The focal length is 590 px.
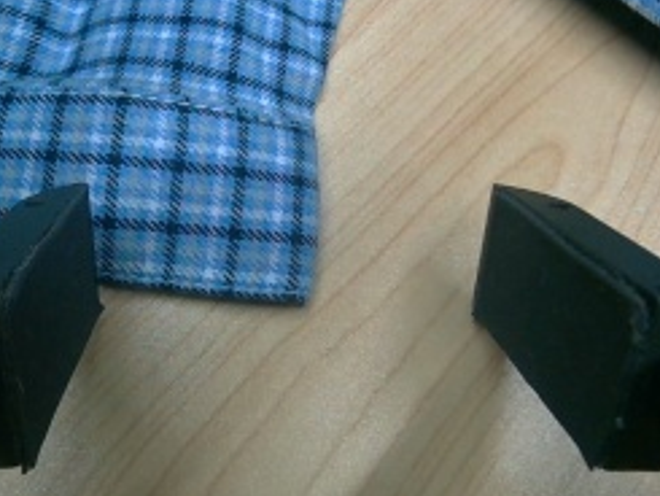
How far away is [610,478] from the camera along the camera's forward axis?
0.334 ft

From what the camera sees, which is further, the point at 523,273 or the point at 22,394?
the point at 523,273

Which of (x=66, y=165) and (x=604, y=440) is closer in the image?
(x=604, y=440)

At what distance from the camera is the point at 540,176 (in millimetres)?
124

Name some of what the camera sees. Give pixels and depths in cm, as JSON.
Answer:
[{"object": "cuff", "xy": [119, 206], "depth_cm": 9.9}]

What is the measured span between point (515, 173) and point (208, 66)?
0.065 metres

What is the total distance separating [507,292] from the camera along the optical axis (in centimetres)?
8.9

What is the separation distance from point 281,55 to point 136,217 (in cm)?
4.6

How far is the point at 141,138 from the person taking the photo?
0.329ft

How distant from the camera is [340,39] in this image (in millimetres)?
132

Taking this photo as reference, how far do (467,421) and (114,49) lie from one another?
94 mm

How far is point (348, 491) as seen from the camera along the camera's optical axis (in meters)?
0.095

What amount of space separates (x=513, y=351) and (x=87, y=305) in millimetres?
64

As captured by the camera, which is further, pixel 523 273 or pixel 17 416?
pixel 523 273

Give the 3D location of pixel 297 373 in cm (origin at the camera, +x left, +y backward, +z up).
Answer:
(0.6, -10.1, -2.1)

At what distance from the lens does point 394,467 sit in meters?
0.097

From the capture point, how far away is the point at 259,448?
9.5cm

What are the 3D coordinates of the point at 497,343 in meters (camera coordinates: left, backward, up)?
(-0.028, -0.108, -0.017)
